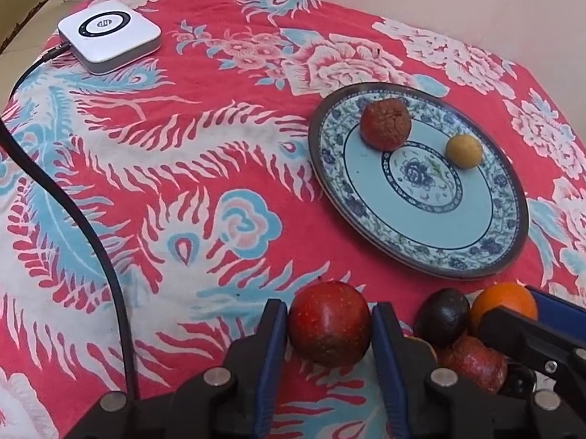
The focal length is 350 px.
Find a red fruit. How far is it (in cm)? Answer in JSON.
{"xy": [329, 326], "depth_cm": 11.1}
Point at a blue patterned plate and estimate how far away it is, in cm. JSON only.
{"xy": [449, 221], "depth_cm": 19.1}
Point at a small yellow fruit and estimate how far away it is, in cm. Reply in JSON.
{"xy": [465, 151], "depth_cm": 20.8}
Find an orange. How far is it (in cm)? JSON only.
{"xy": [512, 295], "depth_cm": 13.9}
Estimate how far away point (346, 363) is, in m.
0.117
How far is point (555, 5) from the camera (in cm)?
31.8
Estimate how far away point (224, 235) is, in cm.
15.2
